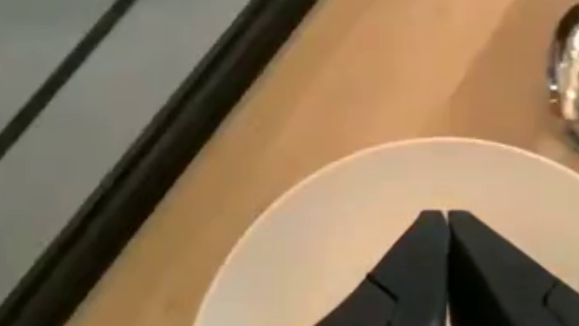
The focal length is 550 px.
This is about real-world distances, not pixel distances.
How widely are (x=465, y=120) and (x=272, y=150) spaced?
10.0 centimetres

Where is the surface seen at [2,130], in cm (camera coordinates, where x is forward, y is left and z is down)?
(166.8, 78.8, -9.4)

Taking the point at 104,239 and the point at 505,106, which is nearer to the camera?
the point at 505,106

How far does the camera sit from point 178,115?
30.9 centimetres

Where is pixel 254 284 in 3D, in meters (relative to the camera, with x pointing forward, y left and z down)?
(0.199, 0.011, 0.043)

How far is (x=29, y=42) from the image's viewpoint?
1795mm

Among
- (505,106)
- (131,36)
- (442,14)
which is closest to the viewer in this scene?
(505,106)

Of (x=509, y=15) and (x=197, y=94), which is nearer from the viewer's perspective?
(x=509, y=15)

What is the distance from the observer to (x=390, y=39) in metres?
0.285

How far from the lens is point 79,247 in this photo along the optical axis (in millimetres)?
299

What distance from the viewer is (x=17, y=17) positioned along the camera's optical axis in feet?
6.129

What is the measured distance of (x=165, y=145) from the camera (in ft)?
1.001

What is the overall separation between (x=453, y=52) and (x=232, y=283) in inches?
6.25

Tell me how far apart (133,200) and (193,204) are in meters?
0.032

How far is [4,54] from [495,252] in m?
1.979

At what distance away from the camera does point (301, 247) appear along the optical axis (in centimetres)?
20.1

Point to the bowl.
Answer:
(344, 254)

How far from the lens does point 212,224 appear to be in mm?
285
